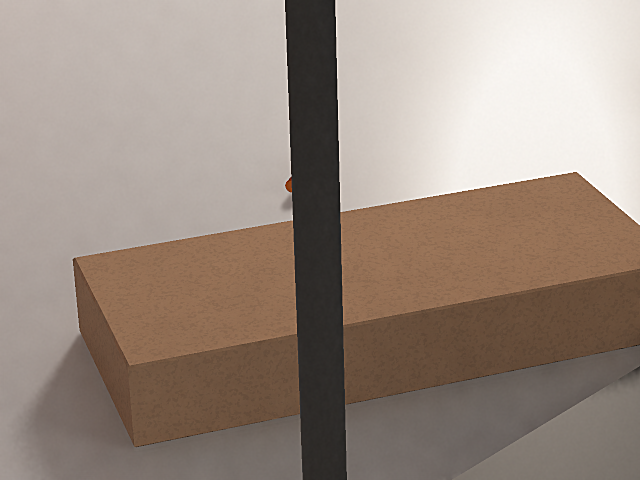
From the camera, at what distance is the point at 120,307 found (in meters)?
0.64

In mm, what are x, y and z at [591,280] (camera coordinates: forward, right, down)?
(654, 97, 14)

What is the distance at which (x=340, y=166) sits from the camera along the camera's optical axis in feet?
2.72

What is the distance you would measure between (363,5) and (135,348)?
45.3 centimetres

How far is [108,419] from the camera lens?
0.64 metres

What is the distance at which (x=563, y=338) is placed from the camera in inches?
26.01

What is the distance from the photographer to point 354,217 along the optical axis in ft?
2.31

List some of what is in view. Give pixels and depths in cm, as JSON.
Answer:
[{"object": "box", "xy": [403, 304], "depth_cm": 64.0}]

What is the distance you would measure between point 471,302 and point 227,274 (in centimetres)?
9.0

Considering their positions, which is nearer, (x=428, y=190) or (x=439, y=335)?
(x=439, y=335)

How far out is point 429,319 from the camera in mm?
638

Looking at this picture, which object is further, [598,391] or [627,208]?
[627,208]

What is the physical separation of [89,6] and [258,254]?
40.2 centimetres

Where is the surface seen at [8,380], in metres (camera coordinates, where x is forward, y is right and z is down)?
(0.664, -0.113, 0.051)

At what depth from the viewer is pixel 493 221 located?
2.292ft

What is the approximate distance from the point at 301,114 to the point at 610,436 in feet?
0.61

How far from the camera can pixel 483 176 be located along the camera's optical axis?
0.81 meters

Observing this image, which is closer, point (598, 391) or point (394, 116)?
point (598, 391)
